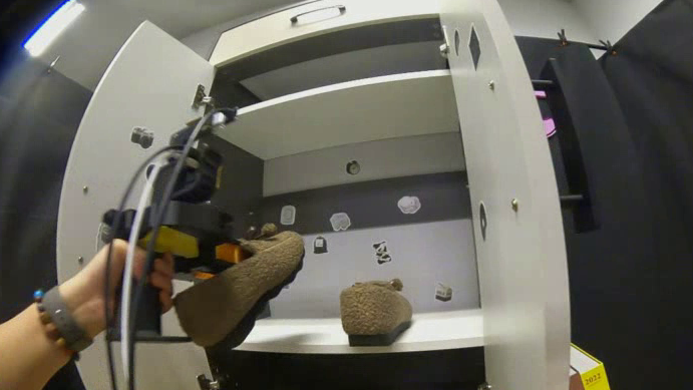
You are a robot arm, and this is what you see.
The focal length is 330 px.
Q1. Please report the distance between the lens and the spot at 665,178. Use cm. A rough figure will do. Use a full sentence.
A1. The camera sees the spot at 665,178 at a depth of 54 centimetres.

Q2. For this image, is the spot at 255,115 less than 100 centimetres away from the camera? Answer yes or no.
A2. yes

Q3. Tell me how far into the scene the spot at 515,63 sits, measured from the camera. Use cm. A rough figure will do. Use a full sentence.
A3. The spot at 515,63 is at a depth of 16 centimetres.

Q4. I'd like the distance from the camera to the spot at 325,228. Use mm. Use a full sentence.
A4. The estimated depth of the spot at 325,228 from the camera is 729 millimetres.

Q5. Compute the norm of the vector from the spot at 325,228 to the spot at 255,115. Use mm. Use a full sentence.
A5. The actual distance between the spot at 325,228 and the spot at 255,115 is close to 327 millimetres.

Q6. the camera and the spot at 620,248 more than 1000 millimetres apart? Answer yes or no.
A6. no

